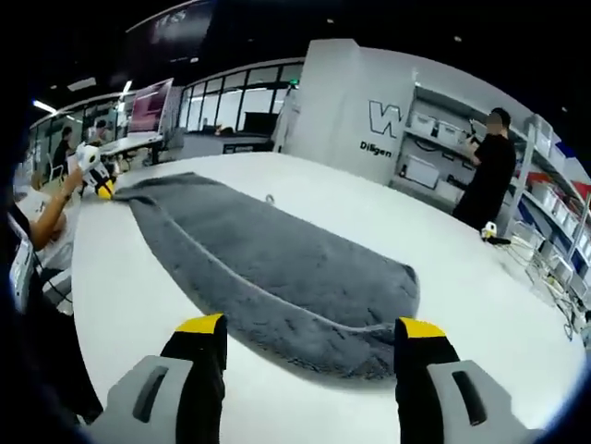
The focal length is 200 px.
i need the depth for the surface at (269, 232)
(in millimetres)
341 mm.
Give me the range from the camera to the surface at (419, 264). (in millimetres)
352 mm.
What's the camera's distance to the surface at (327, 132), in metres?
2.57 m.
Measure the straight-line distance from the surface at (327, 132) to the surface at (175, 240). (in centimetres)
276 cm.
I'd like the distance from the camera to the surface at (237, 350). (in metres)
0.15 m.
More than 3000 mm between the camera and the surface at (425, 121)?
No.
